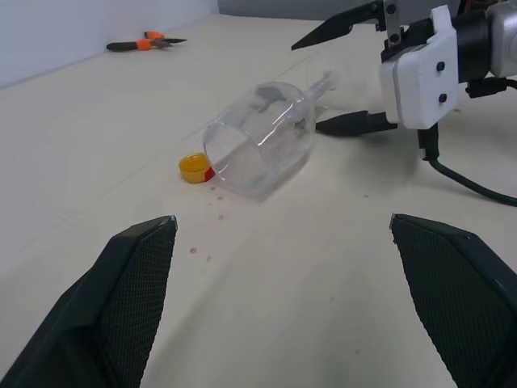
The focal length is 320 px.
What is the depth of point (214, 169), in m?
0.265
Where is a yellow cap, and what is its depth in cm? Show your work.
Position in the image: (196, 170)
Edge pixels: (182, 176), (209, 162)
Span in pixels = sqrt((209 - 182)^2 + (176 - 162)^2) = 30 px
Actual span: about 2.5 cm
Distance from the camera = focal length * actual span / span in pixels = 320 * 2.5 / 30 = 26.7 cm
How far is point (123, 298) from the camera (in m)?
0.065
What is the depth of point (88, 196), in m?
0.269
